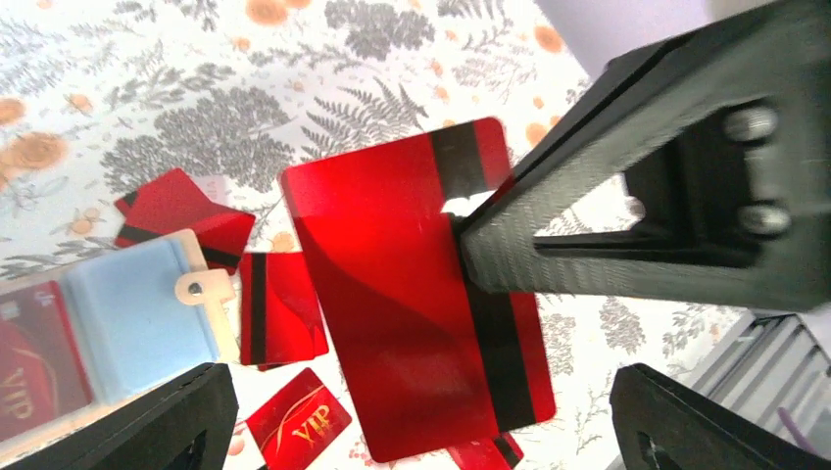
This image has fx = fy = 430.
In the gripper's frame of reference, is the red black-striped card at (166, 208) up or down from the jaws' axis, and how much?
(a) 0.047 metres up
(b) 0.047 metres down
(b) 0.047 metres down
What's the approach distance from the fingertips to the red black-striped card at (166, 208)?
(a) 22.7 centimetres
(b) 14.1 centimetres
(a) 22.7 centimetres
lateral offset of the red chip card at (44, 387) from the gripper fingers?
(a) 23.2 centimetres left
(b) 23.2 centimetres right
(a) 23.2 centimetres left
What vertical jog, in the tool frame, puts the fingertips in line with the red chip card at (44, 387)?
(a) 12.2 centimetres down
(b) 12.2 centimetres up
(a) 12.2 centimetres down
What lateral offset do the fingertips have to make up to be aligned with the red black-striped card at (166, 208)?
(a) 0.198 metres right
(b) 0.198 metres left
(b) 0.198 metres left
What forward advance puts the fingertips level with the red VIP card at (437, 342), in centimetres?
1.5 centimetres
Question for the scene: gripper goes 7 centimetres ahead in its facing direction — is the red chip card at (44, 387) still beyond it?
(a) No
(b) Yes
(b) Yes
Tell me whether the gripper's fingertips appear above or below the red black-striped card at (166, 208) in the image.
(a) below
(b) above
(a) below
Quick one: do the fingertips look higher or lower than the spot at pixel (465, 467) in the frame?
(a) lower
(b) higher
(b) higher
